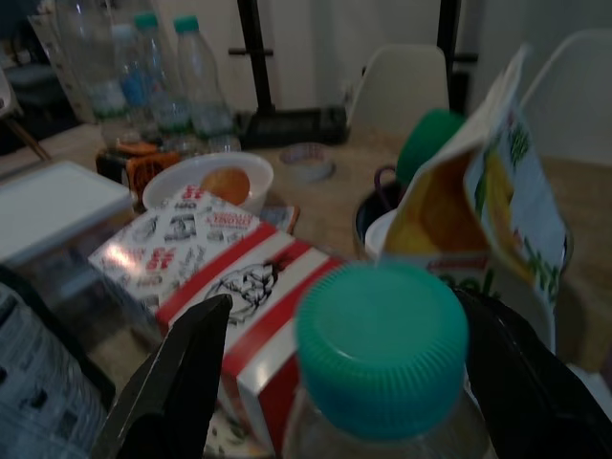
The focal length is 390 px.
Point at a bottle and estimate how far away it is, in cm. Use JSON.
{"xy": [211, 115], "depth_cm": 54.5}
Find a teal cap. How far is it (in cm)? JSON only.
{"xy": [381, 330], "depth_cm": 7.9}
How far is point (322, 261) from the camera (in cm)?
27.4
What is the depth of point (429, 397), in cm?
7.5
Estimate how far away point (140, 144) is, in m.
0.541
